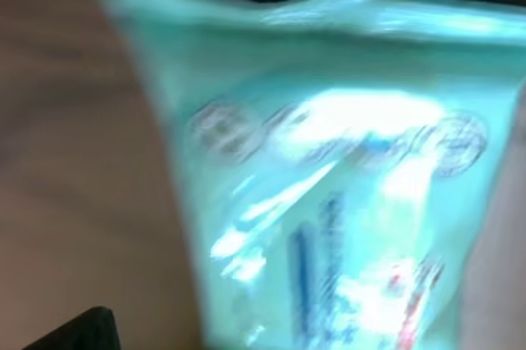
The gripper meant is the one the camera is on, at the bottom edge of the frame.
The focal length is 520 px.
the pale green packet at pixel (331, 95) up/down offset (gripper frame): up by 1.6 inches
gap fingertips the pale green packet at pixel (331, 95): 1.8 inches
